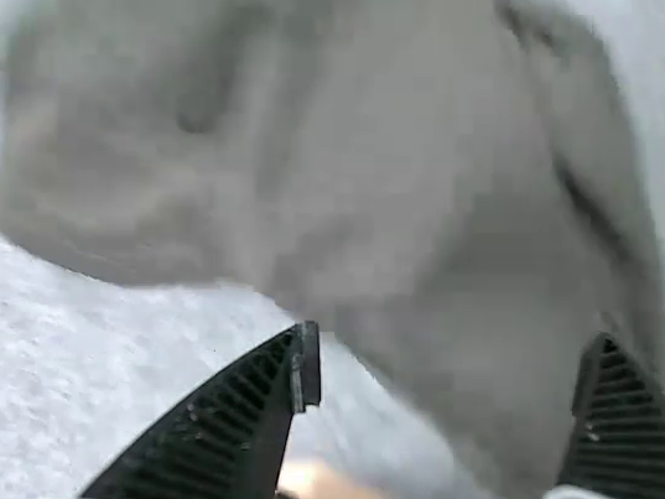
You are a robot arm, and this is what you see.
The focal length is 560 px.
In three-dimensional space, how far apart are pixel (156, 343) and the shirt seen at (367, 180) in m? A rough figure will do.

0.12 m

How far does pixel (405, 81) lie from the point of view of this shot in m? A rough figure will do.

0.23 m

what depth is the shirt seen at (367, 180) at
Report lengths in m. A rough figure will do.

0.24 m

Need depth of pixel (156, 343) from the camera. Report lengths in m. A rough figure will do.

0.25 m

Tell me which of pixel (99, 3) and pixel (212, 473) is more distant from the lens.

pixel (99, 3)

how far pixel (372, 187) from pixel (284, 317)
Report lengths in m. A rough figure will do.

0.07 m

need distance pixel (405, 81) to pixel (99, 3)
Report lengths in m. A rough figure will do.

0.13 m

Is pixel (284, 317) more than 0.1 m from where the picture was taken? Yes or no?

yes

